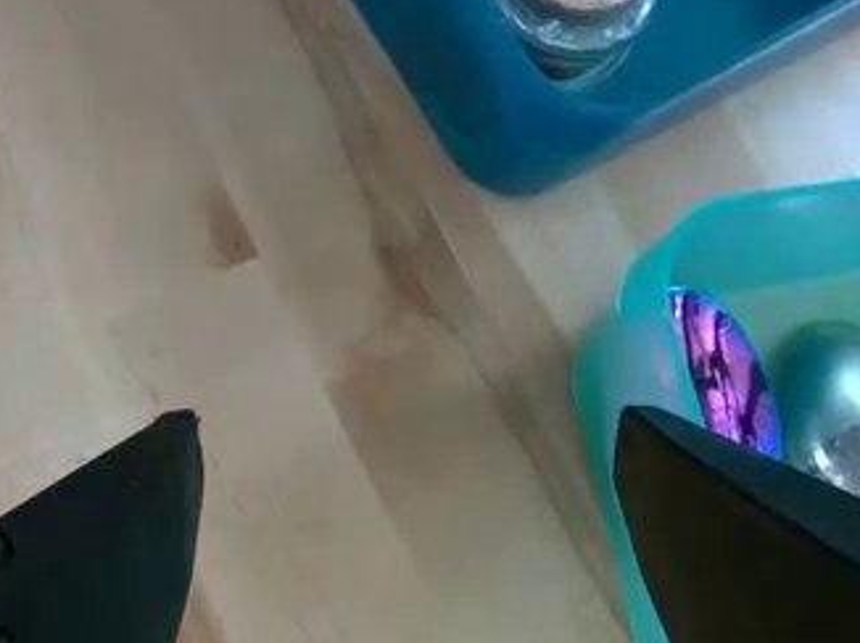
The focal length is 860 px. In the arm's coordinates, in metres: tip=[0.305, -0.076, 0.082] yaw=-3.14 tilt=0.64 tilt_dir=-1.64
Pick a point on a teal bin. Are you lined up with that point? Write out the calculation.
Teal bin: pixel (856, 259)
Going straight down, the gripper lands at: (370, 503)
Error right in the image ≈ 0.122 m
Error up in the image ≈ 0.061 m
Image right, in the arm's axes = (cos(yaw), sin(yaw)) = (cos(-3.14), sin(-3.14)) = (-1.000, -0.002)
Image up, in the arm's axes = (-sin(yaw), cos(yaw)) = (0.002, -1.000)
Move = error right × image right + error up × image up = 0.122 × (-1.000, -0.002) + 0.061 × (0.002, -1.000) = (-0.122, -0.061) m
Goal = tip + move = (0.305, -0.076) + (-0.122, -0.061) = (0.183, -0.137) m
Distance to move = √((-0.122)² + (-0.061)²) = 0.136 m
Lined up (within 0.02 m)? 0.136 ≥ 0.02, so no
